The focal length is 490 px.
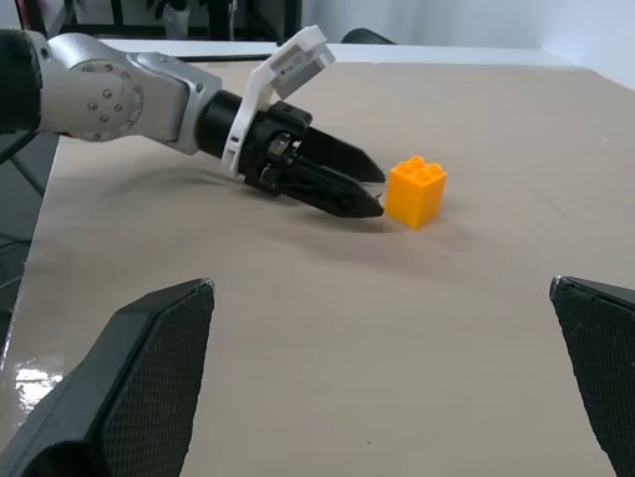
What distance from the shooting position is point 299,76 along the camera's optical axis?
0.345 m

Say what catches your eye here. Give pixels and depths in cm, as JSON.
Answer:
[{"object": "yellow-orange cube", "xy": [416, 191], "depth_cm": 34.6}]

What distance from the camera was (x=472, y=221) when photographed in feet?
1.223

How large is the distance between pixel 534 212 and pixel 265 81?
0.234 metres

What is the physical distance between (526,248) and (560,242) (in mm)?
32

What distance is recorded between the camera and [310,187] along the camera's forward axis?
0.347 m

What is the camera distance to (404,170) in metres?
0.352

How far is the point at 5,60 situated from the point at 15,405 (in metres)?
0.194

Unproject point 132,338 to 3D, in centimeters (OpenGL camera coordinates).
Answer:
(-2.6, -1.4, -7.0)

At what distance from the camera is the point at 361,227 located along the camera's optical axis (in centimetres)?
35.4

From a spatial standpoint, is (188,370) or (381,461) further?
(381,461)

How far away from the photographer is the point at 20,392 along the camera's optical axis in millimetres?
227

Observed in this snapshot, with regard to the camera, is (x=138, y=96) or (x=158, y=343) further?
(x=138, y=96)

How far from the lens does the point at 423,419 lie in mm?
224

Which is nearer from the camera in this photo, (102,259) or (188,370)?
(188,370)

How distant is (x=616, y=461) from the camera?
7.7cm

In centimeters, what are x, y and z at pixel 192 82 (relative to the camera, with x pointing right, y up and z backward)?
(-8.9, 11.1, -35.5)

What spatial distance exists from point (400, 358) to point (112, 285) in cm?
16.9
